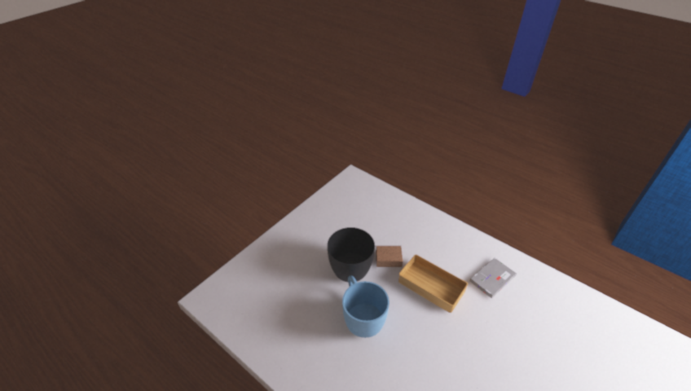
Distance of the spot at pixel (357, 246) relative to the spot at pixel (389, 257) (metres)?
Roughly 0.08 m.

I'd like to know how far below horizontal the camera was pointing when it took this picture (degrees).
Roughly 44°.

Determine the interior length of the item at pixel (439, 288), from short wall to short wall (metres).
Roughly 0.13 m.

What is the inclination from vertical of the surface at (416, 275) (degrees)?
Roughly 90°.

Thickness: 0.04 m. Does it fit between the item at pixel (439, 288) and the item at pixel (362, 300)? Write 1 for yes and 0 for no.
1

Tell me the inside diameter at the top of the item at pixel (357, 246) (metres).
Roughly 0.11 m.

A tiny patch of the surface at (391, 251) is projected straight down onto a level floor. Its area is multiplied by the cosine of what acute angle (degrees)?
Roughly 0°.

